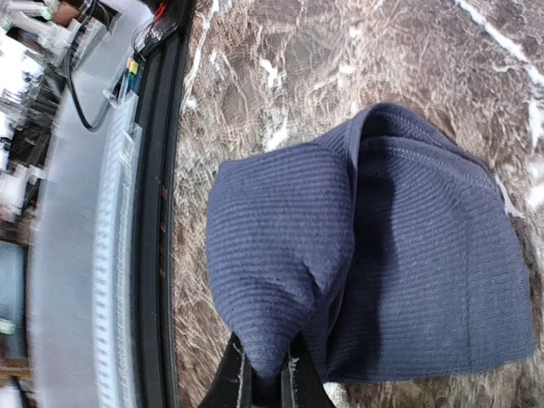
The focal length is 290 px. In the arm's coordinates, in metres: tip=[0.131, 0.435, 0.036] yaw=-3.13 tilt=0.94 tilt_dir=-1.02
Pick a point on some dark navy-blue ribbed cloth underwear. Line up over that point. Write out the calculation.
Dark navy-blue ribbed cloth underwear: at (365, 237)
Going straight down, the gripper lands at: (302, 341)
Gap right in the image ≈ 0.032 m
Gap up in the image ≈ 0.040 m
Image right, in the arm's axes = (cos(yaw), sin(yaw)) = (cos(-3.13), sin(-3.13)) = (-1.000, -0.012)
Image up, in the arm's axes = (-sin(yaw), cos(yaw)) = (0.012, -1.000)
Move = gap right * image right + gap up * image up = 0.032 * (-1.000, -0.012) + 0.040 * (0.012, -1.000) = (-0.032, -0.040) m
New position = tip + move = (0.131, 0.435) + (-0.032, -0.040) = (0.099, 0.395) m
Length of the move = sqrt((-0.032)^2 + (-0.040)^2) = 0.051 m
Lined up before moving (within 0.02 m)? 0.051 >= 0.02, so no
